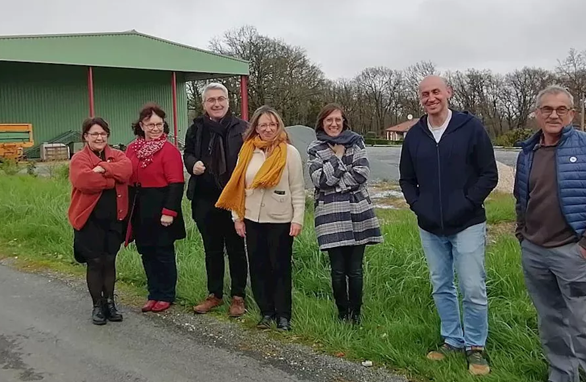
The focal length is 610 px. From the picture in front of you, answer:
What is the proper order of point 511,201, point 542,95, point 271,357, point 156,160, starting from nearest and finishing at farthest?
point 542,95 < point 271,357 < point 156,160 < point 511,201

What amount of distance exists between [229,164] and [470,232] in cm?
197

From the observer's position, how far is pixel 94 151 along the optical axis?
4.74 meters

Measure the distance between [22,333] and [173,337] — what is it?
1.19 metres

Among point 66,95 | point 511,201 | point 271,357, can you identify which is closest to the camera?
point 271,357

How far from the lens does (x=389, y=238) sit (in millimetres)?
6578

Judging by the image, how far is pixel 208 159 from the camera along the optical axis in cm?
485

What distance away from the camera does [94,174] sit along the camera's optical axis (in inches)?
179

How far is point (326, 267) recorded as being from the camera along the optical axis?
5726 mm

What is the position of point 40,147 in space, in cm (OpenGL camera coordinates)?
(-953, 166, -2256)

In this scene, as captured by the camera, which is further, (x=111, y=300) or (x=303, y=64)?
(x=303, y=64)

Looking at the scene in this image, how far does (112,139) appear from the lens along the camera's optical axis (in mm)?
25741

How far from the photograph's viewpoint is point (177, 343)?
4307 mm

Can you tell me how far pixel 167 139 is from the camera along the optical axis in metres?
5.07

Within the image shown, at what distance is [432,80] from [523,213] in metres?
0.97

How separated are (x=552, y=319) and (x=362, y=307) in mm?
1615

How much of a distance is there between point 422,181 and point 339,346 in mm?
1265

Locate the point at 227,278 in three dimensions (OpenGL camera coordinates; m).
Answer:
(-0.63, -0.83, -5.73)

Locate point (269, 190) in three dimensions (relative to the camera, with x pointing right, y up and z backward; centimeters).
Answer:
(-17, 0, -448)

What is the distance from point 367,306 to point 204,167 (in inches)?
66.7

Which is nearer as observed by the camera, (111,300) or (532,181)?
(532,181)

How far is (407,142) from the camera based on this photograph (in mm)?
3961

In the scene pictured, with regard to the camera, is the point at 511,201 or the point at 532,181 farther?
the point at 511,201
